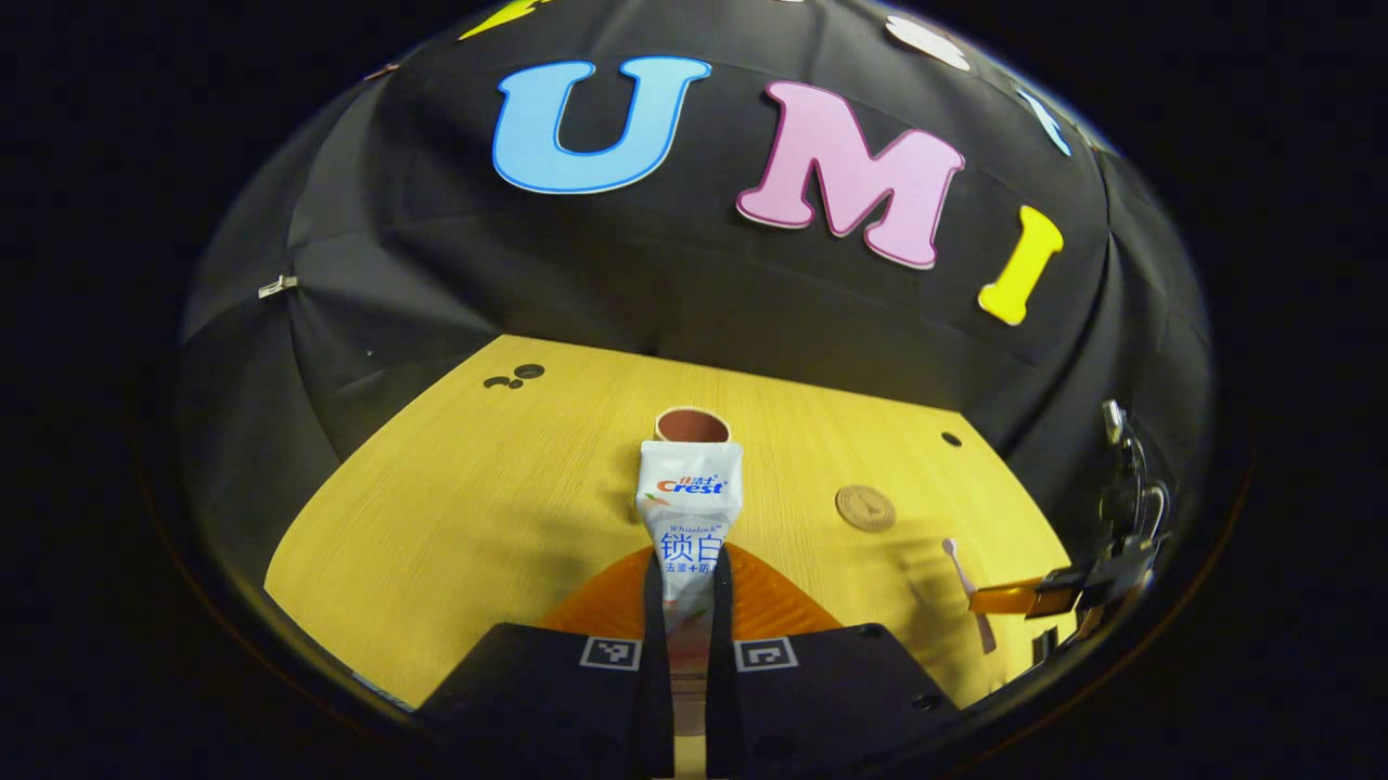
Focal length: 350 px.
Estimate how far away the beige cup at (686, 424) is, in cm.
35.5
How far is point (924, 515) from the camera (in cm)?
36.8
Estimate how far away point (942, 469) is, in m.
0.461
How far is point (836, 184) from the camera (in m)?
0.386
